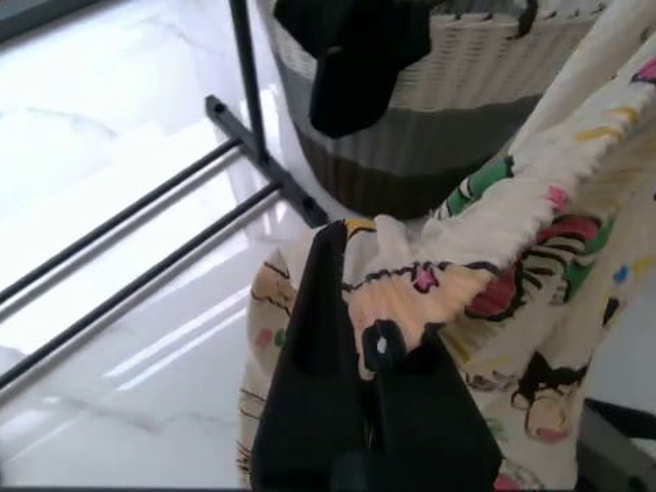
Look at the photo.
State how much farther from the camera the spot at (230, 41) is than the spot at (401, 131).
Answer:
40.8 cm
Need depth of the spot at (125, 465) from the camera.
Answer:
70.5 cm
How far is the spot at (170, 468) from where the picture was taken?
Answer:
70.9 cm
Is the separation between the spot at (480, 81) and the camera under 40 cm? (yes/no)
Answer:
no
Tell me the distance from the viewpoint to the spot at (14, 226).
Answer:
86.0 cm
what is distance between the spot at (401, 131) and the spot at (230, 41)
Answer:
63.2 cm
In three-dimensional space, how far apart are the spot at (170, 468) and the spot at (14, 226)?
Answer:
57.1 cm
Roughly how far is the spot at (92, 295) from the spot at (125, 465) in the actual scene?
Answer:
30.8 cm
